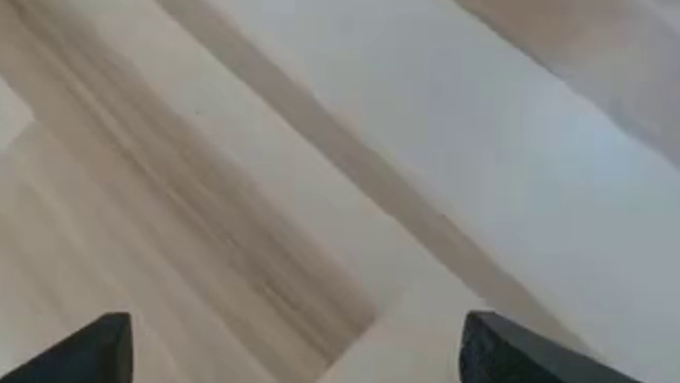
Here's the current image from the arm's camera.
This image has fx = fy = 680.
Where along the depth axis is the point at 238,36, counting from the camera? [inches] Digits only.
6.6
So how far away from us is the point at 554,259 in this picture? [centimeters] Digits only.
14.5
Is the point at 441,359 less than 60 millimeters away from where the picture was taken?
no
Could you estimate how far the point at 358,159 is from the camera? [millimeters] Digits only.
156
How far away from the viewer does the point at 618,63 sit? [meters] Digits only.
0.150
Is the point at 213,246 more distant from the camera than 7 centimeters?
yes
